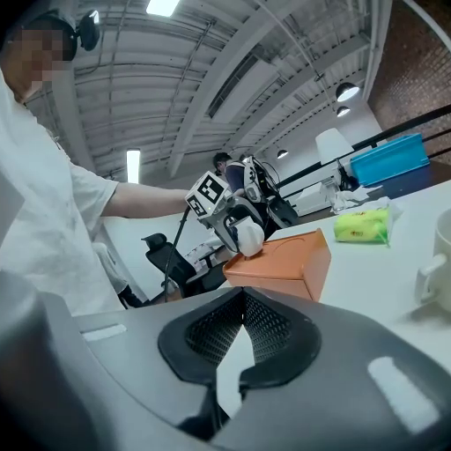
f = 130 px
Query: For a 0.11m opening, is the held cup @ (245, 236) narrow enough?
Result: yes
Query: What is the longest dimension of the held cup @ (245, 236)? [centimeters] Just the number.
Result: 9.5
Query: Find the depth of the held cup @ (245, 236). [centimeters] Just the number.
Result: 32.0
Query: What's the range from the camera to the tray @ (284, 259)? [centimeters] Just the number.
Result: 25.8
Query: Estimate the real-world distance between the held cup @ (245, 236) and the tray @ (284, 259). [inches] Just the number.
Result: 4.3
